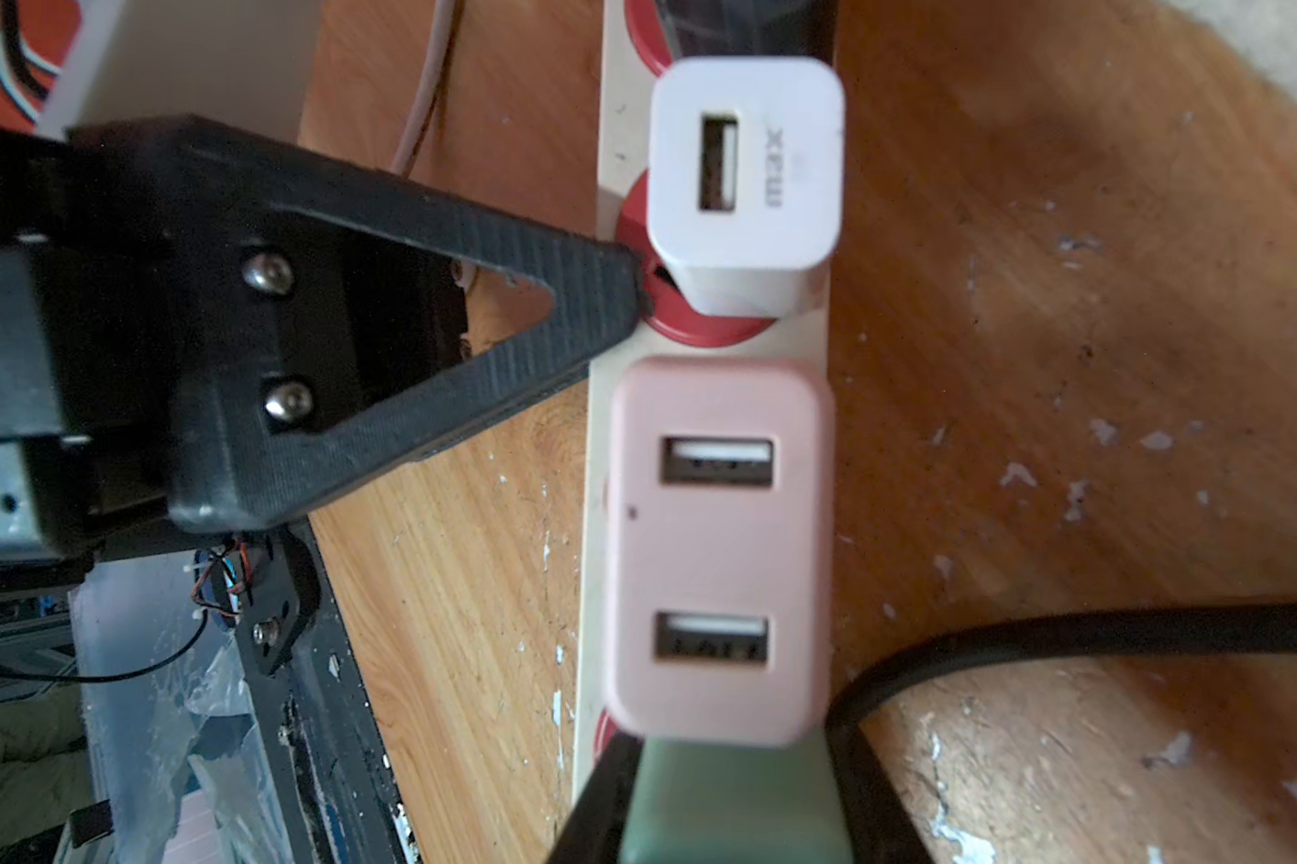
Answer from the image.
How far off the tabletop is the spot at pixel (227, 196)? Measured up from the tabletop, the spot at pixel (227, 196) is at 3.7 inches.
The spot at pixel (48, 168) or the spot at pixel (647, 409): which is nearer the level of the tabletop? The one that's lower is the spot at pixel (647, 409).
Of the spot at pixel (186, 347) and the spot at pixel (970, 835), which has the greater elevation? Of the spot at pixel (186, 347) and the spot at pixel (970, 835), the spot at pixel (186, 347) is higher.
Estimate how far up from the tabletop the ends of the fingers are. The tool tip's height over the tabletop is 2.0 inches.
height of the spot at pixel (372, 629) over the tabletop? The spot at pixel (372, 629) is 0.0 inches above the tabletop.
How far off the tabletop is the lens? The camera is 5.1 inches above the tabletop.
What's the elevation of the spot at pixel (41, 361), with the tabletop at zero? Measured up from the tabletop, the spot at pixel (41, 361) is at 4.5 inches.
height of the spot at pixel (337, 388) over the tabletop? Relative to the tabletop, the height of the spot at pixel (337, 388) is 3.1 inches.
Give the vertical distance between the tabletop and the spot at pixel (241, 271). Measured up from the tabletop, the spot at pixel (241, 271) is at 3.6 inches.
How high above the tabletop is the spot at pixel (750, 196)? Measured up from the tabletop, the spot at pixel (750, 196) is at 2.9 inches.
